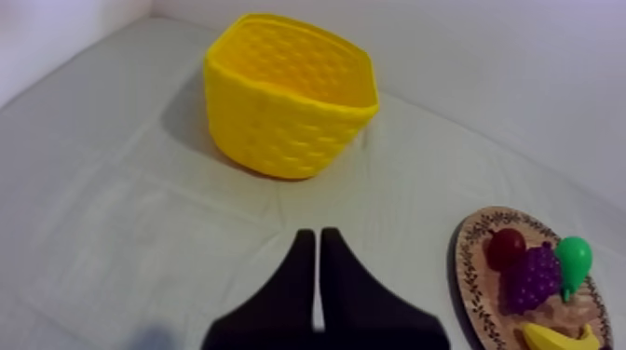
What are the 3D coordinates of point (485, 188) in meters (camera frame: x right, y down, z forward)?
(0.290, 0.018, 0.555)

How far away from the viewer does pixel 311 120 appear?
34.4cm

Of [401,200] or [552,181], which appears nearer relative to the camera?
[401,200]

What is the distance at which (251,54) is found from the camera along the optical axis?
19.74 inches

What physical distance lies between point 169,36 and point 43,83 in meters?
0.266

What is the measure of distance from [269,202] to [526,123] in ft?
1.929

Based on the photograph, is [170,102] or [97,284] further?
[170,102]

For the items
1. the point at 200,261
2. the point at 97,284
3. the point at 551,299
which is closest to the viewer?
the point at 97,284

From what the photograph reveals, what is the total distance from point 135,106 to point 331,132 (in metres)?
0.268

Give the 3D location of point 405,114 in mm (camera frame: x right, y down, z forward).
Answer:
(172, -117, 643)

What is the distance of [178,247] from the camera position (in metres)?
0.313

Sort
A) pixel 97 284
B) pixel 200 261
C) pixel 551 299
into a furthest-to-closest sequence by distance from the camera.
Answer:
pixel 551 299 > pixel 200 261 > pixel 97 284

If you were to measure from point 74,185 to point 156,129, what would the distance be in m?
0.133

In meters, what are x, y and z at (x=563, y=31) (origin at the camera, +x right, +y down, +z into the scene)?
(0.489, -0.286, 0.533)

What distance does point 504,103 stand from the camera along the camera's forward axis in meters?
0.650

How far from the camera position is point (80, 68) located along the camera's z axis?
0.453m

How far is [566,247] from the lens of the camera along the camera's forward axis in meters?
0.432

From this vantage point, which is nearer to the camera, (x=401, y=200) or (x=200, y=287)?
(x=200, y=287)

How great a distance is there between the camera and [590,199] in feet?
2.253

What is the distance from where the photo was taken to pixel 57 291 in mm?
235

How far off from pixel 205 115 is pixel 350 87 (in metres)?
0.201

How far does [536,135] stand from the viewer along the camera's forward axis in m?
0.673

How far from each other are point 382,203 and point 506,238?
17.1cm
